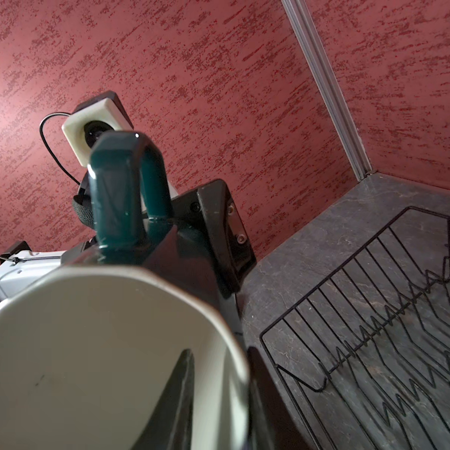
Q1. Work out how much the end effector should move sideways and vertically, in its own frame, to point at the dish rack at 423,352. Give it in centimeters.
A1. 30.3 cm right; 23.8 cm down

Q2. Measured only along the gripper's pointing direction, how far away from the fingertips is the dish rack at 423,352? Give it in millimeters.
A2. 189 mm

